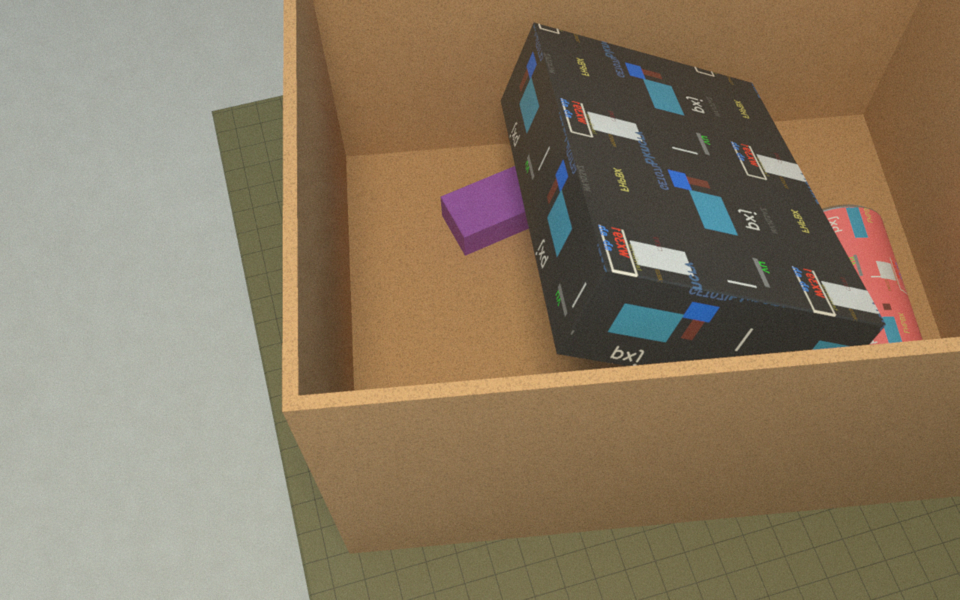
Which of these is closer to the viewer: the box near (670, 212) or the block near (485, 211)?
the box

closer one? pixel (169, 39) / pixel (469, 128)
pixel (469, 128)

I need to know if pixel (343, 152) is closer than 13 inches to the camera. Write 1 for yes and 0 for no.
0

Tell me the distance from the viewpoint to pixel (192, 431).
59.0 inches

